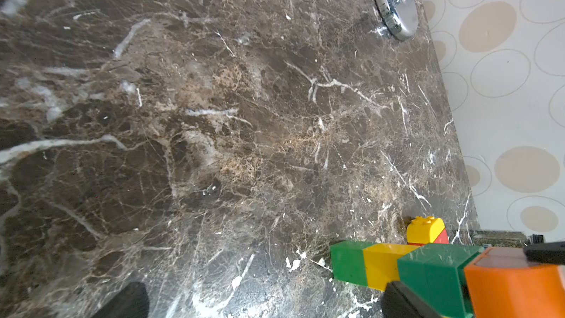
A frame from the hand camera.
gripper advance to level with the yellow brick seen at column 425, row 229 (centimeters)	20
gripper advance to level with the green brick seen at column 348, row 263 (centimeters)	10
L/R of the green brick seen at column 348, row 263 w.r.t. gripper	right
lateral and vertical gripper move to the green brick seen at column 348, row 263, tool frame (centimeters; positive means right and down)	(+8, +10)
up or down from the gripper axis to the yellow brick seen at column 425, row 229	down
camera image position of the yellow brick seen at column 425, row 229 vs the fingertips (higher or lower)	higher
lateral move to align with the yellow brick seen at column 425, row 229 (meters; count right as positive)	+0.23
